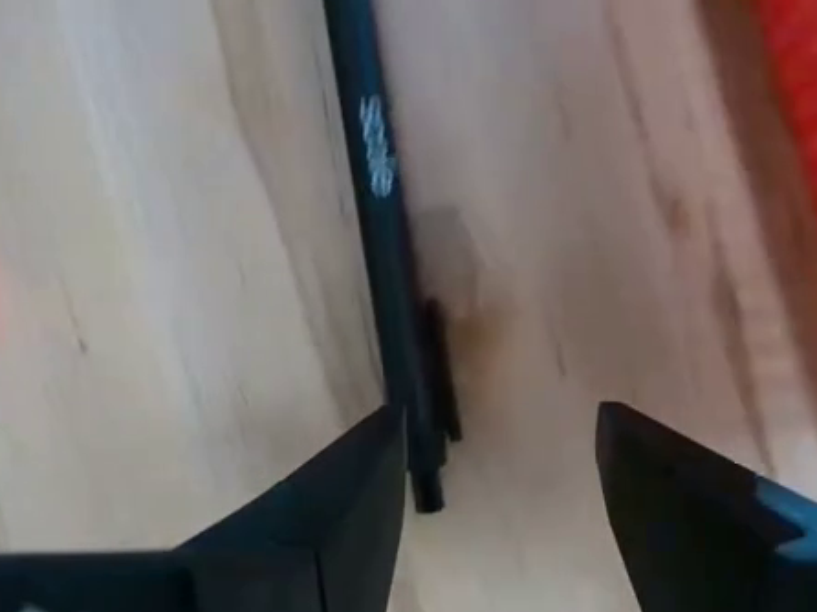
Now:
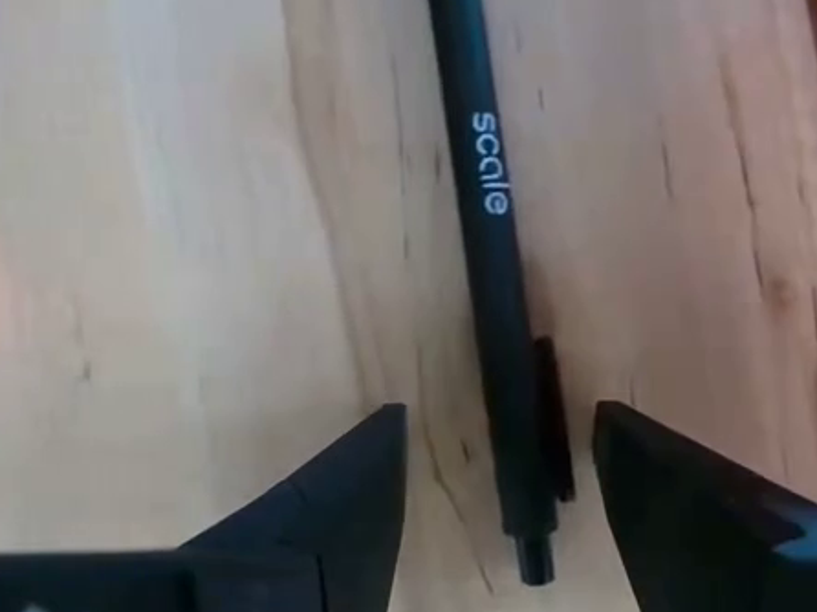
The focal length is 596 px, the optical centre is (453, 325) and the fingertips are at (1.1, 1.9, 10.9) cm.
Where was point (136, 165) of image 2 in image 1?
[105, 167]
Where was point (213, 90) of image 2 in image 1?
[164, 93]
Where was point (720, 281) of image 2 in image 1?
[621, 211]
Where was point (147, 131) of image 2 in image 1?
[111, 135]
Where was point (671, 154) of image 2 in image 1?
[565, 102]
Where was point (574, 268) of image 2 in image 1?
[483, 215]
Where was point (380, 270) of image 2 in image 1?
[323, 237]
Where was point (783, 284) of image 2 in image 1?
[678, 205]
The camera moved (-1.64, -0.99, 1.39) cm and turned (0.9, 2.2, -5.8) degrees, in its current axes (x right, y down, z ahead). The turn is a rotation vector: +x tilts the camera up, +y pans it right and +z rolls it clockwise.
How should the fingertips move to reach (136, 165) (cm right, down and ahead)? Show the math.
In image 1: (105, 167)
Lens distortion: small
With the camera's turn undone = (105, 167) rotated by (-0.9, -2.2, 5.8) degrees = (93, 137)
Disparity in x = 93 − 136 = -43 px
Pixels from centre = 93 − 453 = -360 px
Depth = (focal length × move right − pixels from centre × move ahead) ÷ disparity = (596 × (-1.64) − (-360) × 1.39) ÷ (-43) = (-977.44 − (-500.4)) ÷ (-43) = -477.04 ÷ (-43) = 11.1 cm
Right of the camera = (x − centre x) × depth ÷ focal length = (136 − 453) × 11.1 ÷ 596 = -5.9 cm
Down from the camera = (y − centre y) × depth ÷ focal length = (165 − 325) × 11.1 ÷ 596 = -3.0 cm
From the fingertips = (right, down, depth) − fingertips = (-5.9, -3.0, 11.1) − (1.1, 1.9, 10.9) = (-7.0, -4.9, 0.2) cm
Between the fingers? no
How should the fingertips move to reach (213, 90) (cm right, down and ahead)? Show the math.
In image 1: (164, 93)
Lens distortion: small
With the camera's turn undone = (164, 93) rotated by (-0.9, -2.2, 5.8) degrees = (162, 70)
Disparity in x = 162 − 213 = -51 px
Pixels from centre = 162 − 453 = -291 px
Depth = (focal length × move right − pixels from centre × move ahead) ÷ disparity = (596 × (-1.64) − (-291) × 1.39) ÷ (-51) = (-977.44 − (-404.49)) ÷ (-51) = -572.95 ÷ (-51) = 11.2 cm
Right of the camera = (x − centre x) × depth ÷ focal length = (213 − 453) × 11.2 ÷ 596 = -4.5 cm
Down from the camera = (y − centre y) × depth ÷ focal length = (90 − 325) × 11.2 ÷ 596 = -4.4 cm
From the fingertips = (right, down, depth) − fingertips = (-4.5, -4.4, 11.2) − (1.1, 1.9, 10.9) = (-5.6, -6.3, 0.3) cm
Between the fingers? no
